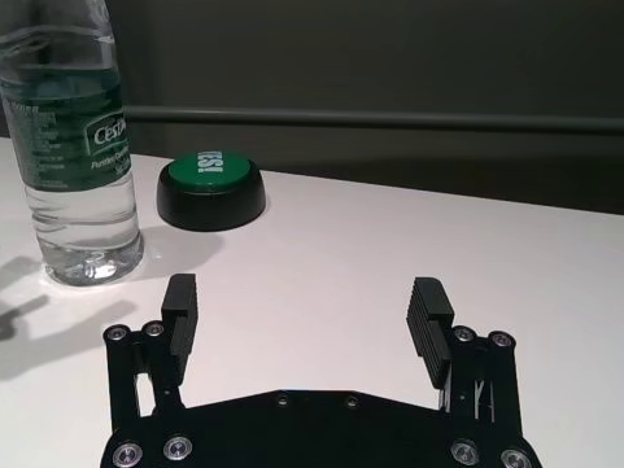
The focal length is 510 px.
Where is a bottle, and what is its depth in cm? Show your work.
Location: (66, 105)
Edge pixels: (4, 109), (119, 80)
Apparent span = √((119 - 4)² + (109 - 80)²) = 119 px
True span ≈ 6.0 cm
Depth = focal length · true span / apparent span = 510 · 6.0 / 119 = 25.7 cm
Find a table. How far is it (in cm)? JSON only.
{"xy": [436, 236], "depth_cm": 36.3}
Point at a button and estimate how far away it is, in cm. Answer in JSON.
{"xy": [212, 186], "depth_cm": 36.4}
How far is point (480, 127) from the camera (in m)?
0.704
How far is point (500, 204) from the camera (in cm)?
40.6
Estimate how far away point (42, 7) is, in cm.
23.4
